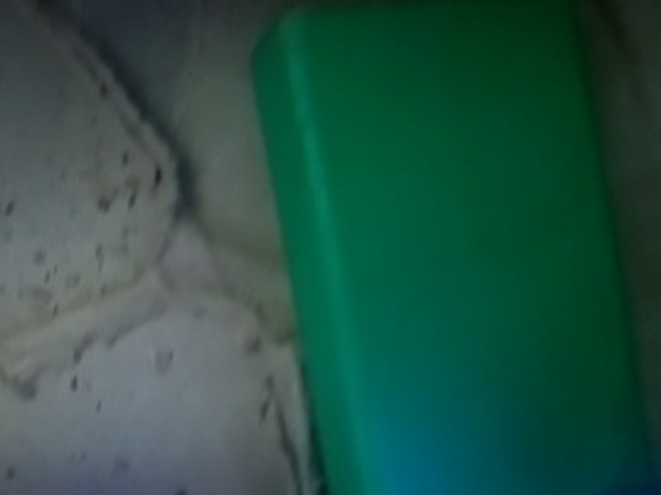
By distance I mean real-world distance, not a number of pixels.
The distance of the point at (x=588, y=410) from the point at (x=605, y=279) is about 12 millimetres.
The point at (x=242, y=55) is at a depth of 95 millimetres.
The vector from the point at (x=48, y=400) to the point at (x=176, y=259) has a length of 22 millimetres.
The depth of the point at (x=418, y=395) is 74 millimetres.
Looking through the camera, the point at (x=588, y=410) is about 78 millimetres away.
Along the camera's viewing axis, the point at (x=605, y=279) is 79 millimetres out.
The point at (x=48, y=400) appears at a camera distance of 90 millimetres.
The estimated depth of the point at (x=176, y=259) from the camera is 92 millimetres.
